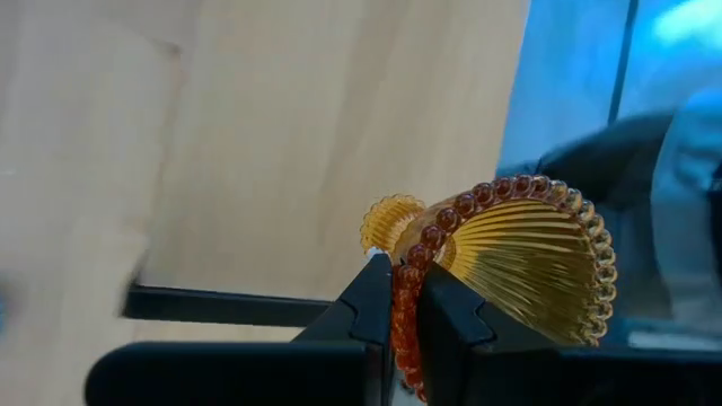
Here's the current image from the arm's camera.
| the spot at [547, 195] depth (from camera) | 104 millimetres. |
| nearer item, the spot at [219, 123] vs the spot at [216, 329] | The spot at [219, 123]. |
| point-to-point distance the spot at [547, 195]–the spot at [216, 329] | 305 millimetres. |
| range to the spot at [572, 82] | 1628 millimetres. |
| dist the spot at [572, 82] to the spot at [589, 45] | 210 millimetres. |
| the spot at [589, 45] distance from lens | 1660 millimetres. |
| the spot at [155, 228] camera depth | 166 millimetres. |
